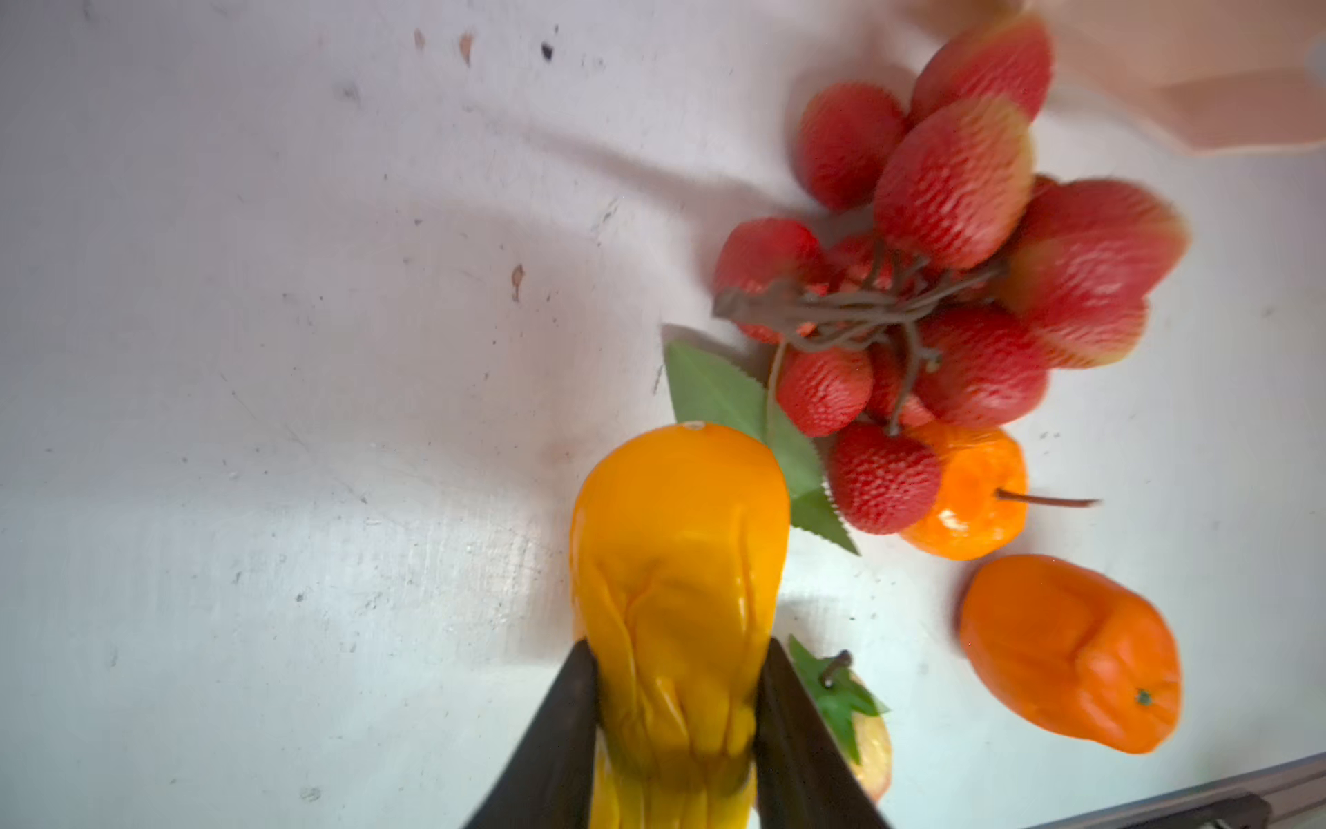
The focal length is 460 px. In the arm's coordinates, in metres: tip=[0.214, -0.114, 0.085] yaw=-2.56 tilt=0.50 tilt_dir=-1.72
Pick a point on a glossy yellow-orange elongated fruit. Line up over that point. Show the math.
Glossy yellow-orange elongated fruit: pixel (670, 752)
Going straight down, the gripper lands at: (662, 675)
Offset right in the picture ≈ -0.004 m
Offset up in the picture ≈ -0.001 m
Picture right, in the arm's axes = (cos(yaw), sin(yaw)) = (cos(-2.56), sin(-2.56)) = (-0.836, -0.549)
Picture up, in the arm's axes = (-sin(yaw), cos(yaw)) = (0.549, -0.836)
Move = offset right × picture right + offset up × picture up = -0.004 × (-0.836, -0.549) + (-0.001) × (0.549, -0.836) = (0.003, 0.003) m
Target = tip + move = (0.214, -0.114) + (0.003, 0.003) = (0.217, -0.111) m
Length of the move = √(0.003² + 0.003²) = 0.004 m
Lined up already (within 0.02 m)? 0.004 < 0.02, so yes
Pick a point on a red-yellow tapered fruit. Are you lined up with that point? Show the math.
Red-yellow tapered fruit: pixel (955, 182)
Going straight down, the gripper lands at: (662, 675)
Offset right in the picture ≈ 0.080 m
Offset up in the picture ≈ 0.100 m
Picture right, in the arm's axes = (cos(yaw), sin(yaw)) = (cos(-2.56), sin(-2.56)) = (-0.836, -0.549)
Picture up, in the arm's axes = (-sin(yaw), cos(yaw)) = (0.549, -0.836)
Move = offset right × picture right + offset up × picture up = 0.080 × (-0.836, -0.549) + 0.100 × (0.549, -0.836) = (-0.012, -0.128) m
Target = tip + move = (0.214, -0.114) + (-0.012, -0.128) = (0.202, -0.242) m
Length of the move = √((-0.012)² + (-0.128)²) = 0.129 m
Lined up (within 0.02 m)? 0.129 ≥ 0.02, so no
